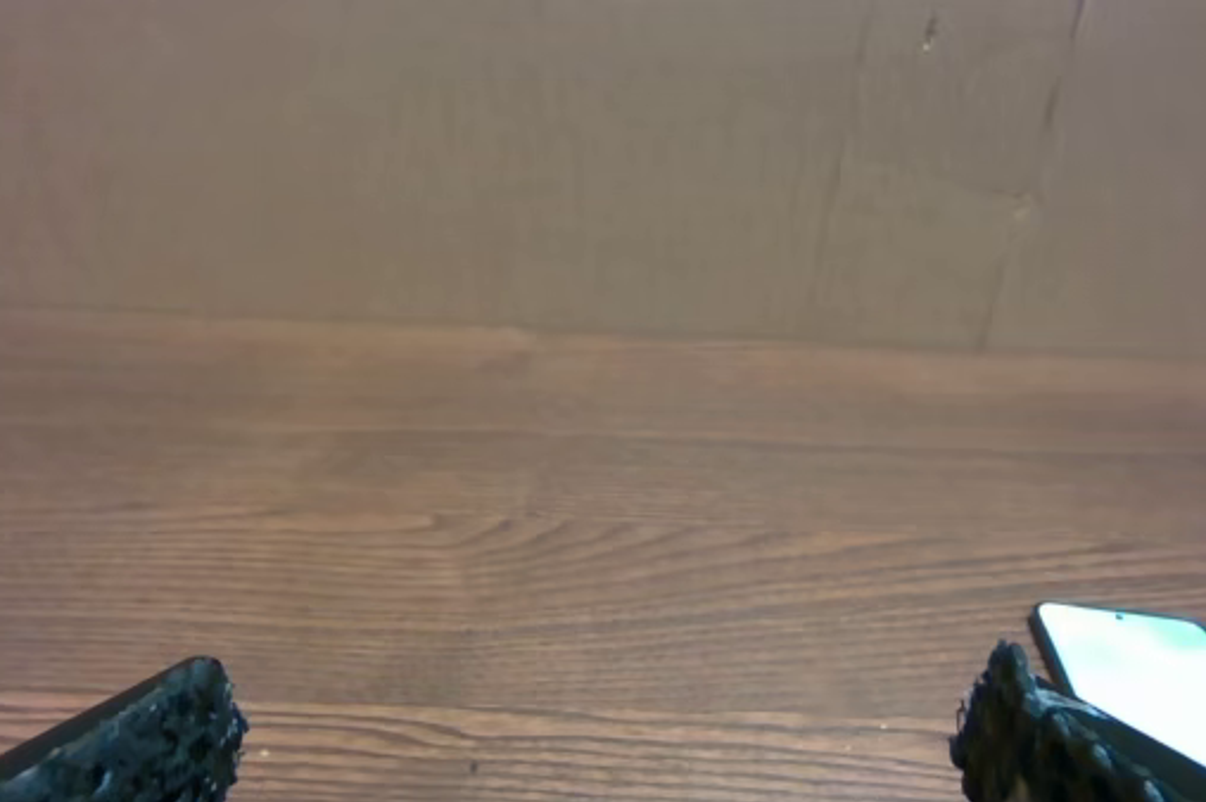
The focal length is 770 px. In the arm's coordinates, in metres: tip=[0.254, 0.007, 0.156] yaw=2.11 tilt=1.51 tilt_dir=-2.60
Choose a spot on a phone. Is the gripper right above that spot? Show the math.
Phone: pixel (1138, 663)
Where the gripper would land: below the image
Offset right in the image ≈ 0.234 m
Offset up in the image ≈ 0.170 m
Image right, in the arm's axes = (cos(yaw), sin(yaw)) = (cos(2.11), sin(2.11)) = (-0.513, 0.858)
Image up, in the arm's axes = (-sin(yaw), cos(yaw)) = (-0.858, -0.513)
Move = offset right × image right + offset up × image up = 0.234 × (-0.513, 0.858) + 0.170 × (-0.858, -0.513) = (-0.266, 0.114) m
Goal = tip + move = (0.254, 0.007) + (-0.266, 0.114) = (-0.012, 0.121) m
Length of the move = √((-0.266)² + 0.114²) = 0.289 m
Lined up (within 0.02 m)? 0.289 ≥ 0.02, so no
